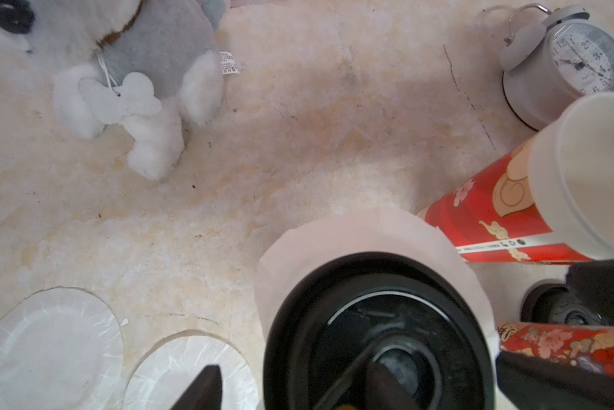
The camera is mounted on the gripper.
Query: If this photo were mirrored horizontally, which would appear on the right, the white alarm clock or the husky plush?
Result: the husky plush
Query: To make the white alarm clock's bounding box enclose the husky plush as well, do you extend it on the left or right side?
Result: left
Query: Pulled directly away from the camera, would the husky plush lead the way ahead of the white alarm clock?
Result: no
